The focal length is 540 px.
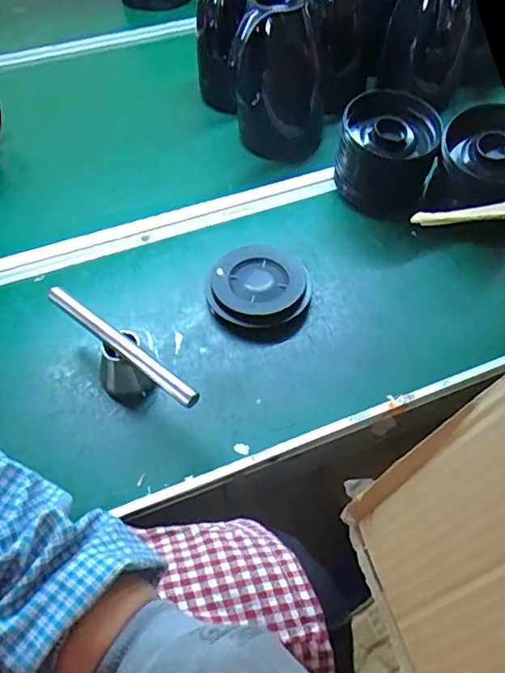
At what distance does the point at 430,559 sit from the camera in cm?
28.9

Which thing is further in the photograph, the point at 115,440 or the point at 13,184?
the point at 13,184

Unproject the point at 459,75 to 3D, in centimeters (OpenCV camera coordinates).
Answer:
(34.4, -43.5, 89.2)

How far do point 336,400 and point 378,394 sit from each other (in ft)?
0.149

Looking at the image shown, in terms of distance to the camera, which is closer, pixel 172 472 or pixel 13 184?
pixel 172 472

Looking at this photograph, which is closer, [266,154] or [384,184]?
[384,184]

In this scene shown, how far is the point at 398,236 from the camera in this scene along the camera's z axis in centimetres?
71.0

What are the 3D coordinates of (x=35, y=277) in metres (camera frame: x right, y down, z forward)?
(-0.268, -0.072, 0.662)

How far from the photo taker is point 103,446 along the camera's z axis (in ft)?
1.736

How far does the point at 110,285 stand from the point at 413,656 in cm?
50.9

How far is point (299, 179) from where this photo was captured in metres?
0.771

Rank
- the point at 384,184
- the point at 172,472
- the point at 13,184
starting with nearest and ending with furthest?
the point at 172,472
the point at 384,184
the point at 13,184

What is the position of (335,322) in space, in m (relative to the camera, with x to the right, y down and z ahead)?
(0.096, -0.016, 0.622)

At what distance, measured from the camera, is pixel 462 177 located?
0.683m

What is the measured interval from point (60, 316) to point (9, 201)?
279 mm

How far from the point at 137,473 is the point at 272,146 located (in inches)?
21.83

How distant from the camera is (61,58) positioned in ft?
3.219

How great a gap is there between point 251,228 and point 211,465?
32.9cm

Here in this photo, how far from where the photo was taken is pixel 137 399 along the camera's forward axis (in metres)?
0.566

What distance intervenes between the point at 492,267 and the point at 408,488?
0.453 m

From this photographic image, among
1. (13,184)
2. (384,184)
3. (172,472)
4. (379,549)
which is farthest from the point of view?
(13,184)

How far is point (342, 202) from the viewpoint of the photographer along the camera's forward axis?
0.761 meters

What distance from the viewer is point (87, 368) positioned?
0.588m
